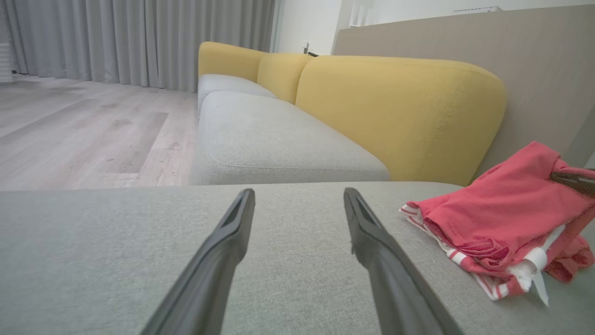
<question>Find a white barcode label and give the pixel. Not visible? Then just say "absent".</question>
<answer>absent</answer>
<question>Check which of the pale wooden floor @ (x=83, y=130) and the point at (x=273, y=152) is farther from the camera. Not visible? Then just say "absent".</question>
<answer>the pale wooden floor @ (x=83, y=130)</answer>
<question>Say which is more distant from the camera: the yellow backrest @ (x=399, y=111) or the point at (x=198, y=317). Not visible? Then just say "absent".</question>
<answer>the yellow backrest @ (x=399, y=111)</answer>
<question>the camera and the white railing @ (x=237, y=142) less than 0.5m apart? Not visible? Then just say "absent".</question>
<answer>absent</answer>
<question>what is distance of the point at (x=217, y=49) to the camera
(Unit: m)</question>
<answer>2.38m</answer>
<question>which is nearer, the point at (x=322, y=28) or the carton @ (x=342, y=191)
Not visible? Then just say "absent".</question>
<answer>absent</answer>
